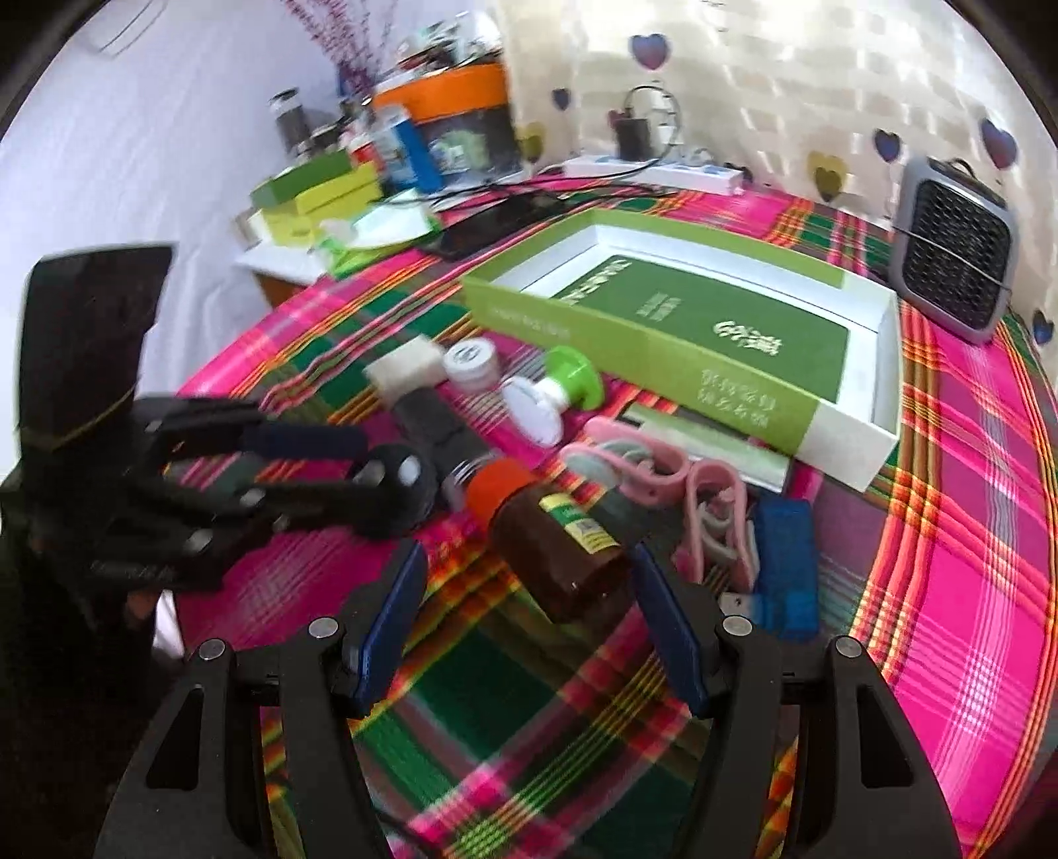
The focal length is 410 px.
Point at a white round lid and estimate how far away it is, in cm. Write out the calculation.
Location: (534, 415)
Endpoints: (504, 381), (558, 443)
Span in pixels = sqrt((558 - 504)^2 + (443 - 381)^2) = 82 px
True span ≈ 3.5 cm
Depth = focal length * true span / span in pixels = 410 * 3.5 / 82 = 17.5 cm
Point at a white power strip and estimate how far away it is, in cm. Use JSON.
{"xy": [714, 180], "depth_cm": 38.5}
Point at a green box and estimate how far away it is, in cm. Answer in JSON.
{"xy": [773, 341], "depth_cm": 19.7}
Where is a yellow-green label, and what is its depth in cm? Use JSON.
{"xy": [560, 505], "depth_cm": 12.4}
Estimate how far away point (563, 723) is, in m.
0.104
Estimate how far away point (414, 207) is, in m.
0.382
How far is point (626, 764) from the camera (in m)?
0.091
